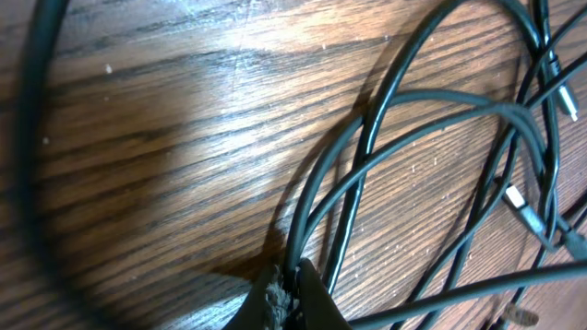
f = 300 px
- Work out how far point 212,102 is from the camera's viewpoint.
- Approx. 3.0 inches.
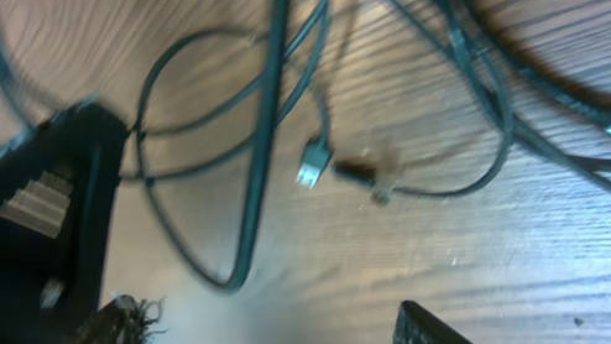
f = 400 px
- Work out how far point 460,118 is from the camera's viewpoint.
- Approx. 7.5 inches.
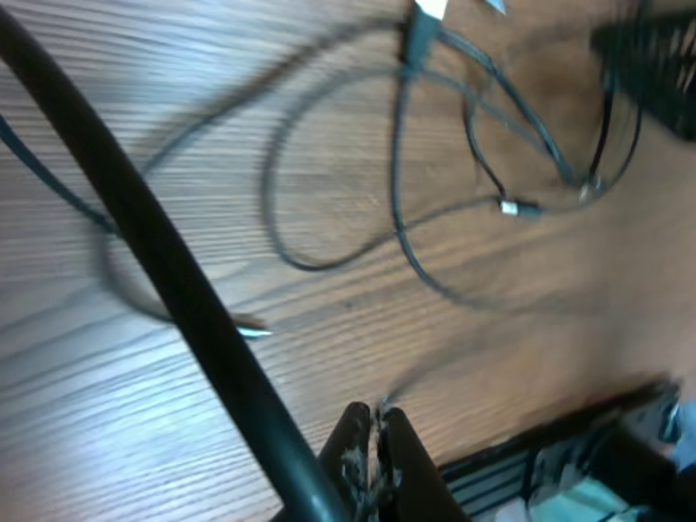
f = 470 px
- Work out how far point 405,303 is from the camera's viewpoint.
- Approx. 12.6 inches.
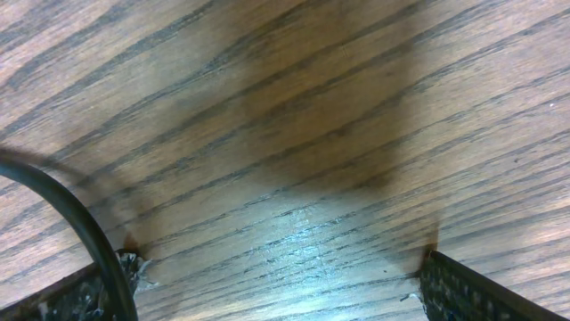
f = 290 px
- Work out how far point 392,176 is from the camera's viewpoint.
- Approx. 3.2 inches.
